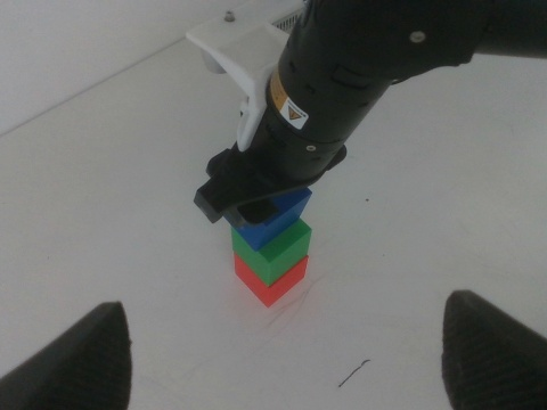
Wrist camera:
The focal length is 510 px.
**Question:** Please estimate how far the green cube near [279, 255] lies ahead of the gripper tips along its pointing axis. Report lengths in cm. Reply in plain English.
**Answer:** For the fingertips to be even with the green cube near [279, 255], the arm must advance 28.5 cm.

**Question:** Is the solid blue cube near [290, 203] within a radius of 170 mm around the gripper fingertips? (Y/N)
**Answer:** N

